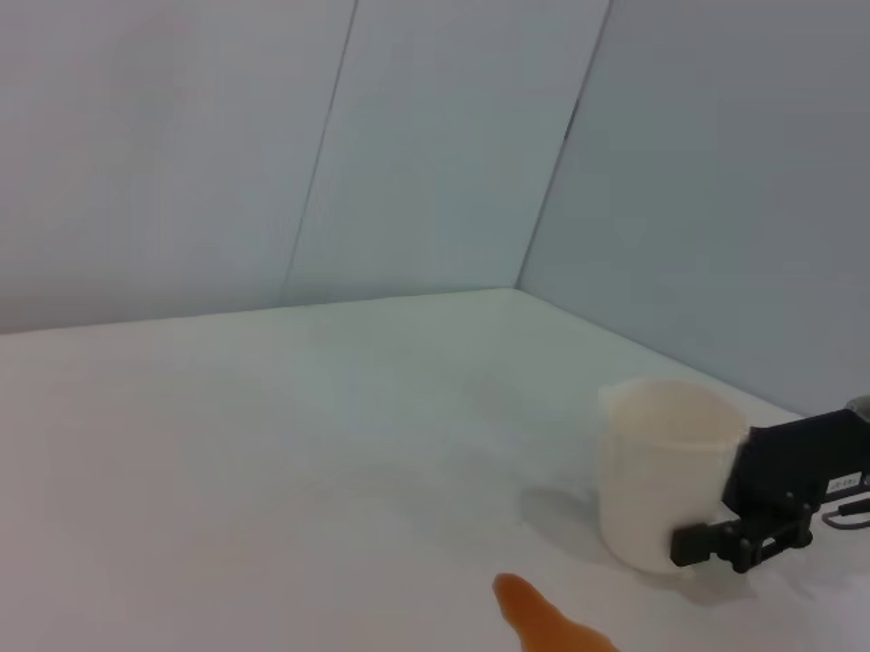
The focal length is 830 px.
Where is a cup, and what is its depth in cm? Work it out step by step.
Position in the image: (666, 496)
Endpoints: (674, 381), (674, 572)
Size in the image = 572 - 381 = 191 px
Actual size ≈ 9.9 cm
Distance from the camera = focal length × actual size / size in the image = 830 × 9.9 / 191 = 43.0 cm
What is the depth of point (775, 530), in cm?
41.1
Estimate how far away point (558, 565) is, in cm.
41.2
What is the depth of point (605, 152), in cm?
90.0
